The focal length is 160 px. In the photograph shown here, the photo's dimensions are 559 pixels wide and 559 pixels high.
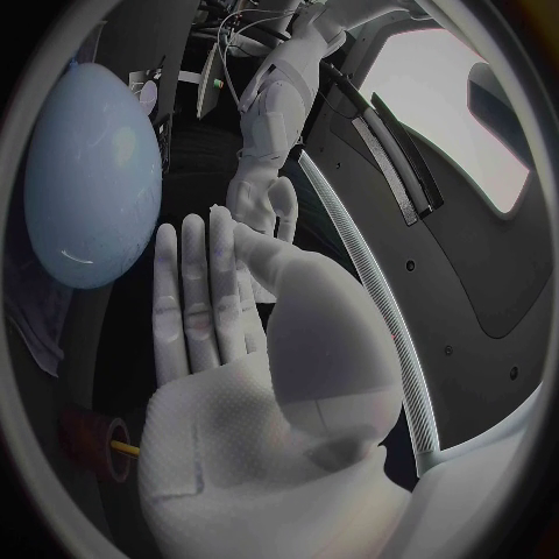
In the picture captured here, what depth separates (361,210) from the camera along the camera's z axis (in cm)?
151.0

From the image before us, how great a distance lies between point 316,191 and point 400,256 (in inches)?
53.85

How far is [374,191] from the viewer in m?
1.359

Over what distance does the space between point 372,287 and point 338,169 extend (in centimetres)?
130.1

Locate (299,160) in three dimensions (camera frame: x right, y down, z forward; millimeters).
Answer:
(442, -1703, 2461)

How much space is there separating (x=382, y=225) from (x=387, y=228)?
0.061 metres

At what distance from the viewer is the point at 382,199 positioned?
1.282 meters

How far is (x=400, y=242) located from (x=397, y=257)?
115 millimetres

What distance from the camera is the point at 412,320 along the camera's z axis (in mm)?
1026

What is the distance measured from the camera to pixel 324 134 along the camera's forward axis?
197.4 cm

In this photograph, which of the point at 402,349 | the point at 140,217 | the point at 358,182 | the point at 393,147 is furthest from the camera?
the point at 358,182

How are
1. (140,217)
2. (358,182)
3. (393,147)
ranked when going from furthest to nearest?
(358,182)
(393,147)
(140,217)

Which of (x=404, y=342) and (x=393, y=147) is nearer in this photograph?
(x=393, y=147)

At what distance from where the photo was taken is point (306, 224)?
1461 mm

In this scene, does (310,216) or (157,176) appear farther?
(310,216)

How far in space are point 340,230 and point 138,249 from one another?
1.875 m

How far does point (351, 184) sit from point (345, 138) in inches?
23.72

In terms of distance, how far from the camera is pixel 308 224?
1.472 meters

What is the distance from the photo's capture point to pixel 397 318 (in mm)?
1130

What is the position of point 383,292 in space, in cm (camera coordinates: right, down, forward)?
(101.9, 10.5, 125.4)

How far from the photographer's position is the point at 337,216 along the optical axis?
176.5cm

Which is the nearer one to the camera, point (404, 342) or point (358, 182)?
point (404, 342)

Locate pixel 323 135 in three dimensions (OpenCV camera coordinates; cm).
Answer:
(75.8, -181.4, 200.1)
